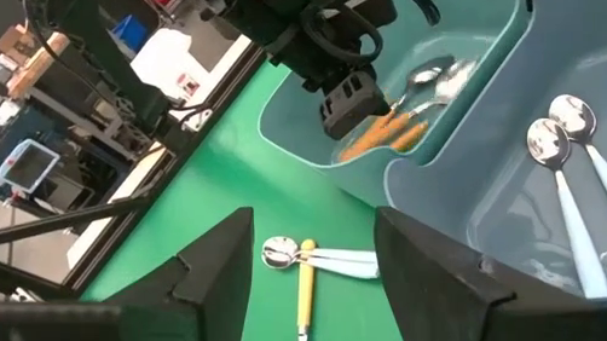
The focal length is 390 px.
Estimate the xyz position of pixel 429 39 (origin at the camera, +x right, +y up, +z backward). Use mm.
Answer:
(160, 168, -505)

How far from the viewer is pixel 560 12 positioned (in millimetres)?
344

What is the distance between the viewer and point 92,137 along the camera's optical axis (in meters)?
2.606

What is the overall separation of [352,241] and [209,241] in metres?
0.353

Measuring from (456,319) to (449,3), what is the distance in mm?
466

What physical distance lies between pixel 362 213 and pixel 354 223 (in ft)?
0.043

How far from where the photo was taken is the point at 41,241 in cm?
297.6

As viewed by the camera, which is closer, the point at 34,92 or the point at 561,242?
the point at 561,242

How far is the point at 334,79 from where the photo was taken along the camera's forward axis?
14.01 inches

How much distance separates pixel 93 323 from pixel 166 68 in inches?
94.06

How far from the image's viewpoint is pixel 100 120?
104.89 inches

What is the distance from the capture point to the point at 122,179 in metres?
2.701

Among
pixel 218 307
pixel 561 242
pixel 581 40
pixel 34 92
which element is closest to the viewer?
pixel 218 307

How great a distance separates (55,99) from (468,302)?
2841 mm

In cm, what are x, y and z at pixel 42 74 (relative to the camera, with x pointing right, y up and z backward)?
(-163.9, 60.3, -231.8)

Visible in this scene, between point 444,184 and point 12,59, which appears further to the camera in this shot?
point 12,59

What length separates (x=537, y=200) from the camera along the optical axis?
1.102 feet

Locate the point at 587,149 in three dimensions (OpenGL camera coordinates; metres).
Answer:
(0.228, 0.017, -0.330)

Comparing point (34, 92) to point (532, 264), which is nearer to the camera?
point (532, 264)

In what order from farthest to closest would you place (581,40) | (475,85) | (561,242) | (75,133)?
(75,133)
(581,40)
(475,85)
(561,242)

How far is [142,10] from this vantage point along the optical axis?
3.507 m

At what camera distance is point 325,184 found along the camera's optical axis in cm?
48.7

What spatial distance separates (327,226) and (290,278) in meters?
0.071
